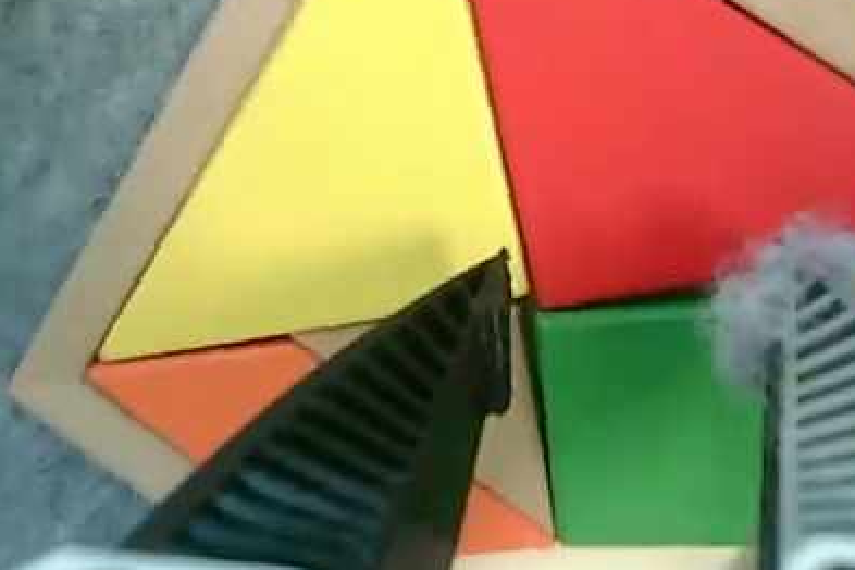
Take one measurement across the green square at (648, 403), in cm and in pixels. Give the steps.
Actual size ≈ 3.6 cm
Edge pixels: (637, 302), (665, 544)
Size in the image = √((665 - 637)² + (544 - 302)²) = 244 px
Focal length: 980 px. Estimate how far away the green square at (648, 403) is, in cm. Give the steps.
Depth = focal length · actual size / size in the image = 980 · 3.6 / 244 = 14.5 cm
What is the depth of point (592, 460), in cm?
14.2
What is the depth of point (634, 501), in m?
0.142
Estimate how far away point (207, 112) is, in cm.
14.6
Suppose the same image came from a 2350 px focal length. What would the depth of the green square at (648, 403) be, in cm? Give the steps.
Depth = focal length · actual size / size in the image = 2350 · 3.6 / 244 = 34.7 cm
